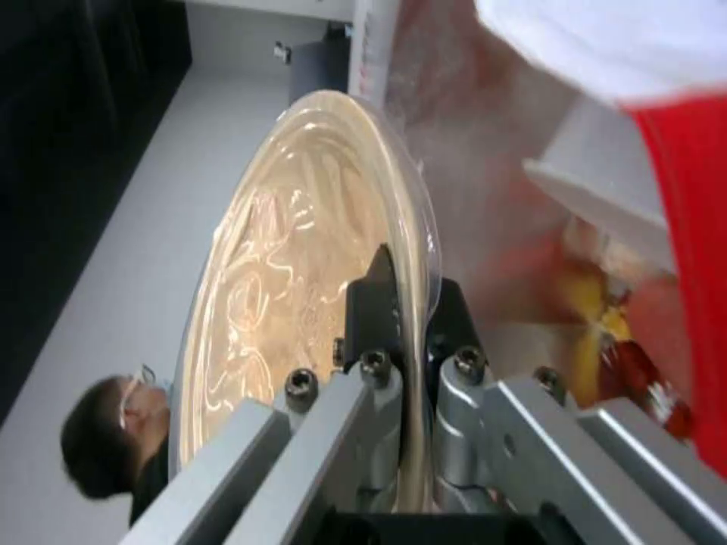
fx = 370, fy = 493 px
What distance separates pixel column 292, row 228 from the camera?
1) 0.4 feet
2) 1.1 feet
3) 0.6 feet
3)
What distance separates pixel column 128, row 248 from the camera?
1) 11.0 feet
2) 6.8 feet
1)
What distance separates pixel column 55, row 404 from the camera?
1) 2.3 feet
2) 8.5 feet
3) 4.4 feet
4) 16.4 feet
2)
What distance separates pixel column 264, row 169 from the camera?
1) 0.6 feet
2) 1.3 feet
1)
What distance separates pixel column 138, row 194 from the camera?
1) 5.4 feet
2) 11.3 feet
2)
